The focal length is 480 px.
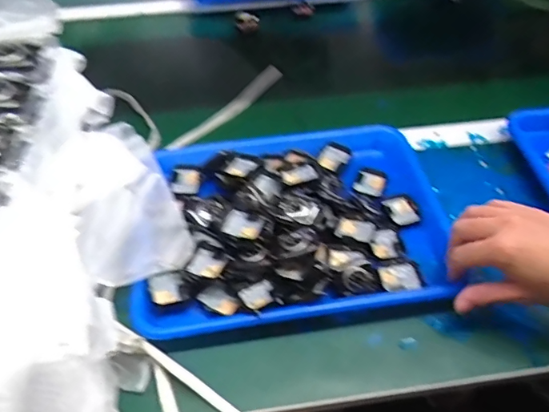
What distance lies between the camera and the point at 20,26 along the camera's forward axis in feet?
1.337

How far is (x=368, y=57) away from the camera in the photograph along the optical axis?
1.005 metres

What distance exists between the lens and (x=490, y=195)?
56.6cm

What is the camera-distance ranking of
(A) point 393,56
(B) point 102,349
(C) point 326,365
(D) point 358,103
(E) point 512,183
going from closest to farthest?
1. (B) point 102,349
2. (C) point 326,365
3. (E) point 512,183
4. (D) point 358,103
5. (A) point 393,56

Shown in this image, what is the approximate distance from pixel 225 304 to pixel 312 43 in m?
0.632

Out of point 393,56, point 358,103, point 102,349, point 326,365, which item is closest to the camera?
point 102,349

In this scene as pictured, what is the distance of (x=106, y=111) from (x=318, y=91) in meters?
0.674

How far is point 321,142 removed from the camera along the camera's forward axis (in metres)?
0.600

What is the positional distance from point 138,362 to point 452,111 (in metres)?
0.641

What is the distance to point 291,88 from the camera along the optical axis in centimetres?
102.1

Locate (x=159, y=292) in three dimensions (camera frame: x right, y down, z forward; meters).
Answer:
(-0.112, 0.084, 0.470)

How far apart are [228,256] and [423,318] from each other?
0.199 m

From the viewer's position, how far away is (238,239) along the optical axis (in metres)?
0.475

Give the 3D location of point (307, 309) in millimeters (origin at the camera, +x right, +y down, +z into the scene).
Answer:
(30, 95, 442)

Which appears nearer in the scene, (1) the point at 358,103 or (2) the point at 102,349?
(2) the point at 102,349

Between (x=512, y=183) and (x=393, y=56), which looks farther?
(x=393, y=56)

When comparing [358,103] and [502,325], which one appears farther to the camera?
[358,103]

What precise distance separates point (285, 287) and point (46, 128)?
248 mm

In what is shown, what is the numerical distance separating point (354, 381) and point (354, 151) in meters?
0.277

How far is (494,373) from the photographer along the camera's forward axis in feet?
1.404

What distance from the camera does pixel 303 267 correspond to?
46.3 centimetres

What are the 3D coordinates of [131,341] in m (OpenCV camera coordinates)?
(-0.119, 0.113, 0.403)

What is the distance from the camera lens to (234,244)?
18.72 inches
